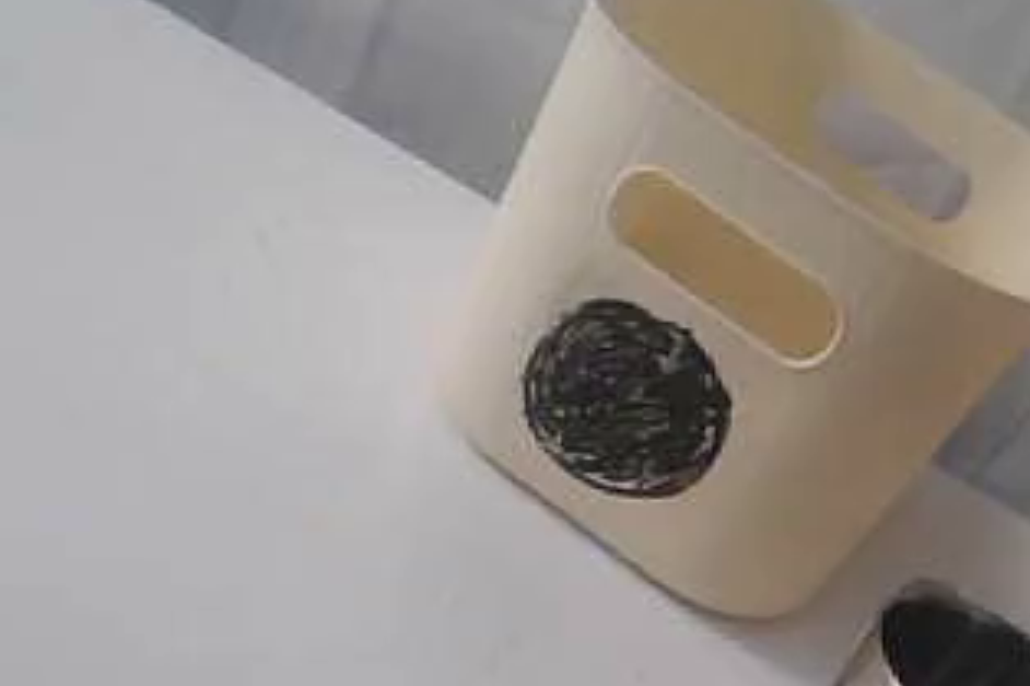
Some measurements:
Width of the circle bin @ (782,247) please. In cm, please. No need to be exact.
16 cm
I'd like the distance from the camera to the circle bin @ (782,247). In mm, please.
457 mm
